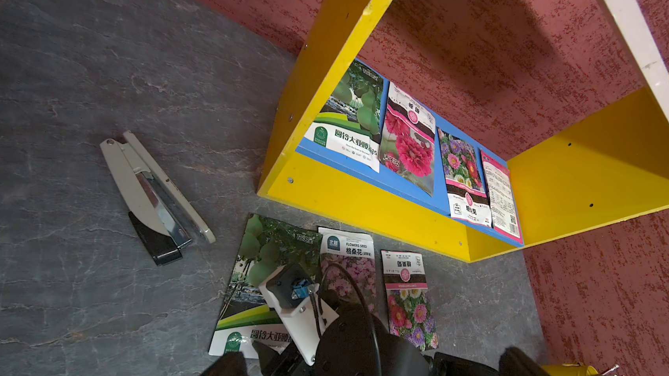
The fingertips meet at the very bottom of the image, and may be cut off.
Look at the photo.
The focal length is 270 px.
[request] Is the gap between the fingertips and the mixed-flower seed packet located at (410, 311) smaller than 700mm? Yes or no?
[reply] yes
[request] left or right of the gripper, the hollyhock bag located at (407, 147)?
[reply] right
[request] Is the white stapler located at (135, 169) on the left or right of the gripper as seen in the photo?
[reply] left
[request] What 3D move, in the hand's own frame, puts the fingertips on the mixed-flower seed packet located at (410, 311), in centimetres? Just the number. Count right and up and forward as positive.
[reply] (7.2, -29.2, 30.3)
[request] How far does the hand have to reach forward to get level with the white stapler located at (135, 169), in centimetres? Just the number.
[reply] 22.8
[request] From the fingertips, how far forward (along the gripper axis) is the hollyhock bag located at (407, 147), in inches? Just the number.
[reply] 13.8
